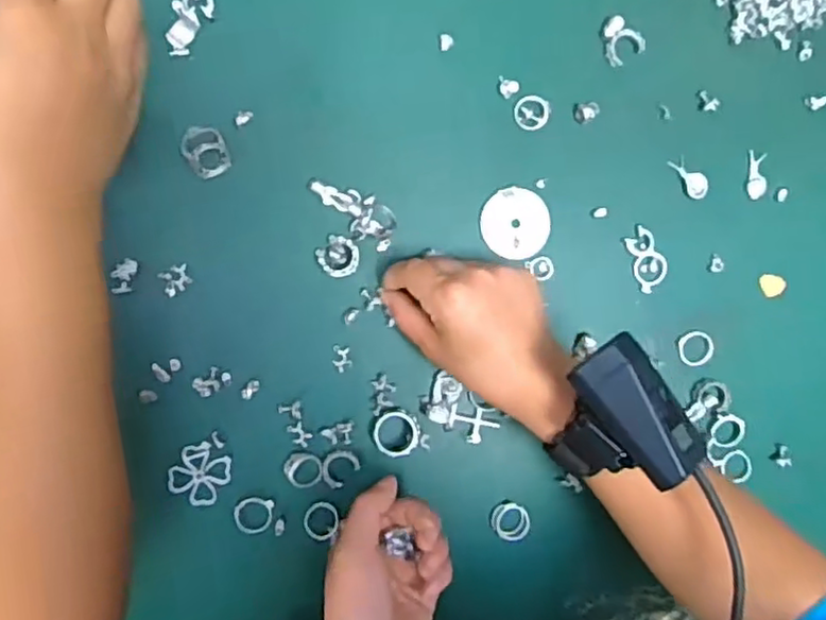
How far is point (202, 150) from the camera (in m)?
0.402
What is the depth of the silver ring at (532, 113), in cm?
43.2
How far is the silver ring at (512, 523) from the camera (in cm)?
44.6
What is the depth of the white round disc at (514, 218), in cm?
43.6
